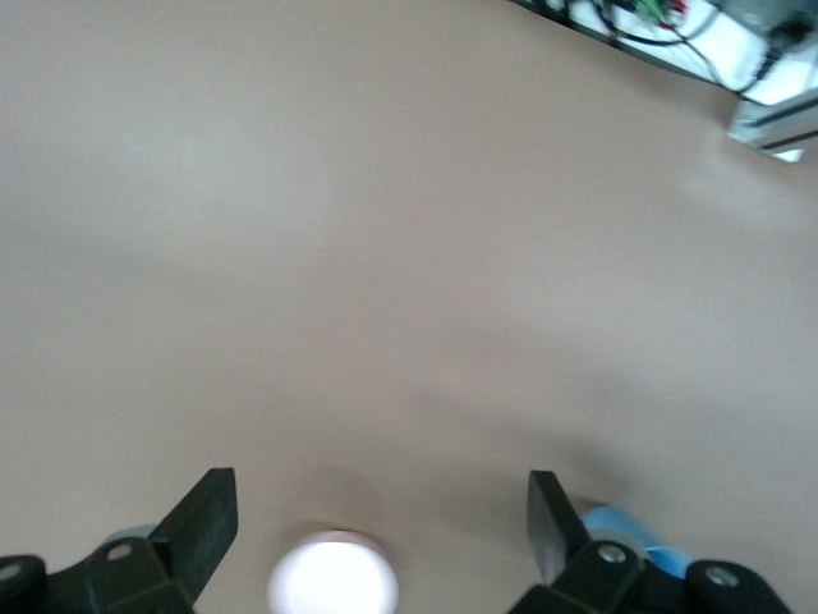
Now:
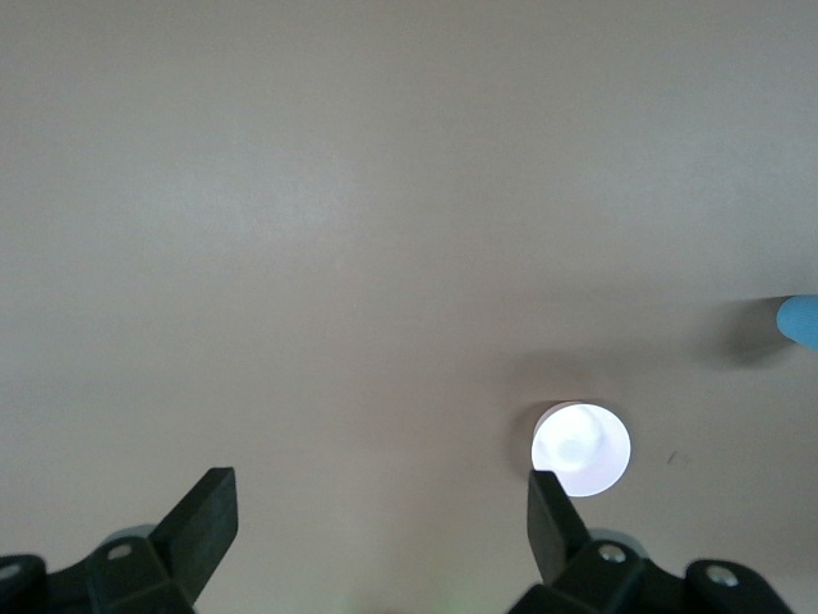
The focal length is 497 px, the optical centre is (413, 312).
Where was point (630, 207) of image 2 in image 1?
[484, 360]
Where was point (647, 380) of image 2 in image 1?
[438, 539]
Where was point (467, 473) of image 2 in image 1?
hidden
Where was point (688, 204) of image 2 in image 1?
[541, 378]
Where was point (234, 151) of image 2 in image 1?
[88, 129]
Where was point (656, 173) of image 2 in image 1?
[521, 336]
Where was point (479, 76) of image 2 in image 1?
[382, 166]
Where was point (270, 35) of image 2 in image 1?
[177, 26]
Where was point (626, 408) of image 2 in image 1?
[408, 560]
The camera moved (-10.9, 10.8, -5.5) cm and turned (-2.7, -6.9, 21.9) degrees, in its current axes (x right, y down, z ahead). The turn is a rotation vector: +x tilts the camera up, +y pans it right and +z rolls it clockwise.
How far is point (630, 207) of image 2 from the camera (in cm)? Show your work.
Same point in image 1: (484, 360)
Lens distortion: small
With the camera's turn undone = (484, 360) rotated by (2.7, 6.9, -21.9) degrees = (554, 296)
Disparity in y = 296 - 207 = 89 px
Pixels from centre = 296 - 312 = -16 px
Depth = (focal length * move down - pixels from centre * move ahead) / disparity = (497 * 10.8 - (-16) * (-5.5)) / 89 = (5367.6 - 88) / 89 = 5279.6 / 89 = 59.3 cm
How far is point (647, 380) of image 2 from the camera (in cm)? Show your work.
Same point in image 1: (438, 539)
Lens distortion: small
With the camera's turn undone = (438, 539) rotated by (2.7, 6.9, -21.9) degrees = (576, 480)
Disparity in y = 480 - 380 = 100 px
Pixels from centre = 480 - 312 = 168 px
Depth = (focal length * move down - pixels from centre * move ahead) / disparity = (497 * 10.8 - 168 * (-5.5)) / 100 = (5367.6 - (-924)) / 100 = 6291.6 / 100 = 62.9 cm
